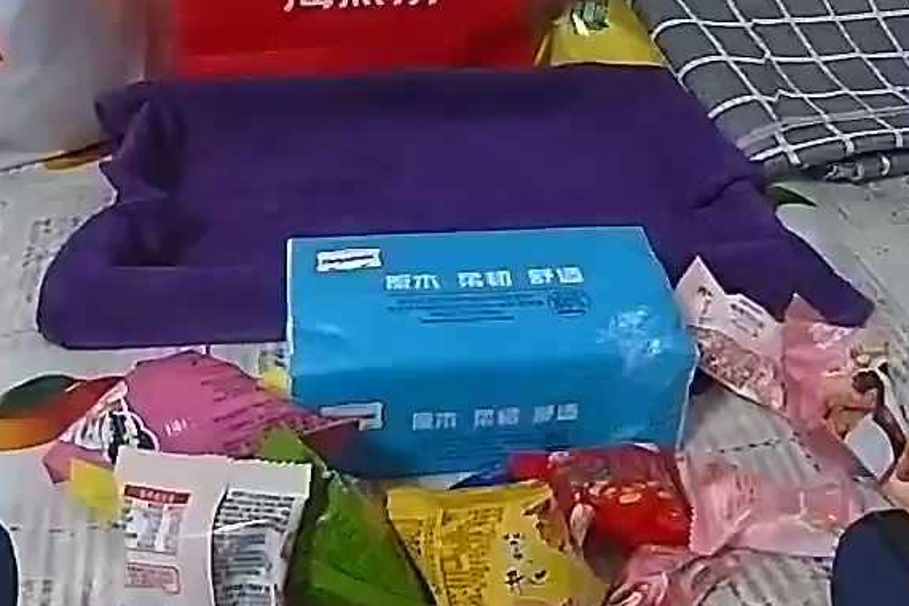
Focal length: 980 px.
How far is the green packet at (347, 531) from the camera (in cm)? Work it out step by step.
Real span ≈ 3.1 cm
Edge pixels: (295, 563), (379, 513)
Span in pixels = sqrt((379 - 295)^2 + (563 - 513)^2) = 98 px
Distance = focal length * real span / span in pixels = 980 * 3.1 / 98 = 31.0 cm
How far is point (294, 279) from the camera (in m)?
0.387
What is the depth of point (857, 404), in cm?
33.4
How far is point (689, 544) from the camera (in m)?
0.330
